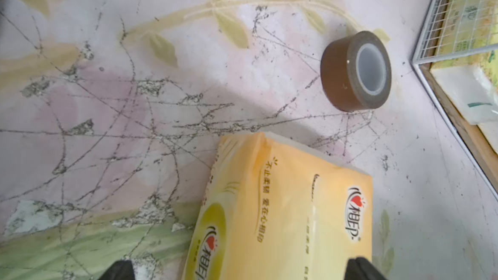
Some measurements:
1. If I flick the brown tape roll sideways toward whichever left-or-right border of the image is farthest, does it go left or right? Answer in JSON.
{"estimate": "left"}
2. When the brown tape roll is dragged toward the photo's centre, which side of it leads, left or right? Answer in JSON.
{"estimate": "left"}
